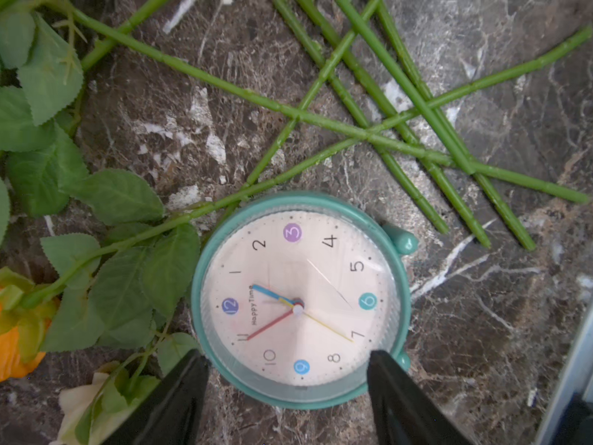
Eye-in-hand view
<question>how much further forward from fingertips to the teal clock
A) 2.4 cm B) 3.9 cm</question>
<answer>B) 3.9 cm</answer>
<question>Based on this wrist cam shot, is the thin green flower stem at pixel 407,63 left of where the TCP is now?
A) Yes B) No</question>
<answer>B) No</answer>
<question>how far is the thin green flower stem at pixel 407,63 off the gripper line vertically in the hand cam
A) up by 9.9 cm B) down by 9.9 cm</question>
<answer>A) up by 9.9 cm</answer>
